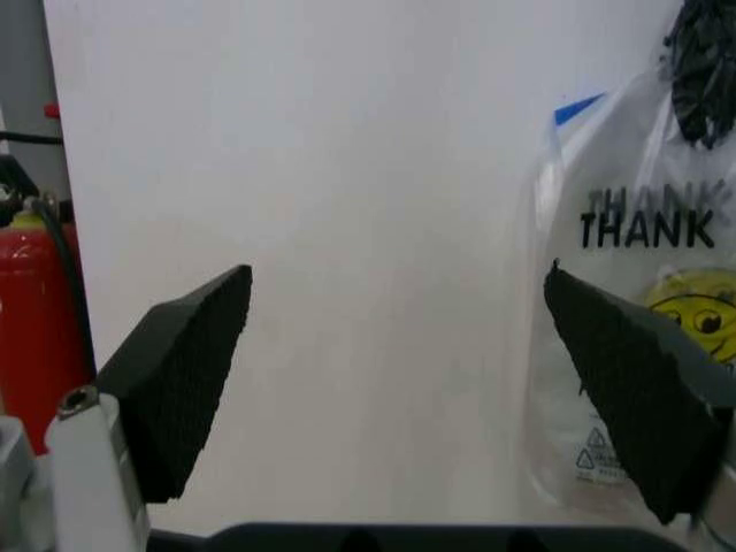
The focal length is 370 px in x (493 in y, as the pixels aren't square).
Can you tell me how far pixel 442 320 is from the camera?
0.48 meters

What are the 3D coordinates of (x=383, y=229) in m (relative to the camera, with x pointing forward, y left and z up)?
(0.471, -0.021, 0.046)

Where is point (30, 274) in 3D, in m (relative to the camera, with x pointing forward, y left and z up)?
(0.534, 0.488, 0.004)

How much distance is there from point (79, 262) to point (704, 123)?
809mm

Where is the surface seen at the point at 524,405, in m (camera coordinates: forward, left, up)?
(0.450, -0.191, -0.115)

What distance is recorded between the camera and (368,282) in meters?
0.48

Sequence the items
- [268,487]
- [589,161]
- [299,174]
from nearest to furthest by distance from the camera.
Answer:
[589,161], [299,174], [268,487]

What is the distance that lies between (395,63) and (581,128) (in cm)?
21.0

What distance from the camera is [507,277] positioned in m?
0.46

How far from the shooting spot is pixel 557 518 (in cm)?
49.0

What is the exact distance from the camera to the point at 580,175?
395mm

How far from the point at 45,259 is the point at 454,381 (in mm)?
603

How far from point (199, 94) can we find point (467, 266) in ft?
1.24

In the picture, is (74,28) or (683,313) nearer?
(683,313)

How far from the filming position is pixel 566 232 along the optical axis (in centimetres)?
40.7

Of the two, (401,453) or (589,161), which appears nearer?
(589,161)

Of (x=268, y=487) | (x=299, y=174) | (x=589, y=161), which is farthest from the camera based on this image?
(x=268, y=487)

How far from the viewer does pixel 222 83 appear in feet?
1.54

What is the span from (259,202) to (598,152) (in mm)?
398

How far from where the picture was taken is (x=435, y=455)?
0.51m

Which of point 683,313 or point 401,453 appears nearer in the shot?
point 683,313

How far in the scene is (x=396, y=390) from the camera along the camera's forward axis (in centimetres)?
50.5

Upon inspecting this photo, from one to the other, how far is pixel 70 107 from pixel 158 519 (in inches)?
19.03
